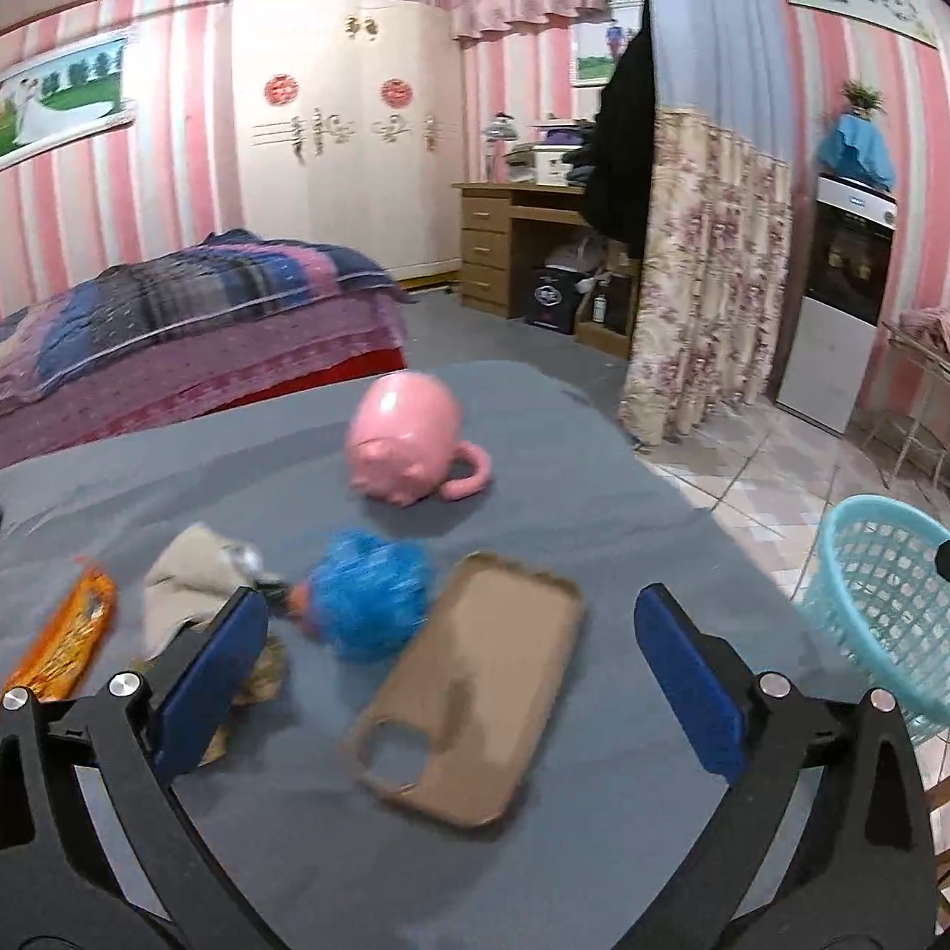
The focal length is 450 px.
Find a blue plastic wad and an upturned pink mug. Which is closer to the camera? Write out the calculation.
Blue plastic wad: at (368, 596), depth ≈ 18.5 cm
Upturned pink mug: at (408, 439), depth ≈ 28.8 cm
Comparison: 18.5 < 28.8
Answer: blue plastic wad
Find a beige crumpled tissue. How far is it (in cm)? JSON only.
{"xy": [193, 578], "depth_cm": 22.9}
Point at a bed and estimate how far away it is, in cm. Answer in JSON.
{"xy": [120, 337], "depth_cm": 84.6}
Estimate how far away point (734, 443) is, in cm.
128.5
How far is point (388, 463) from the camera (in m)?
0.286
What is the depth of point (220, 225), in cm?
237.9
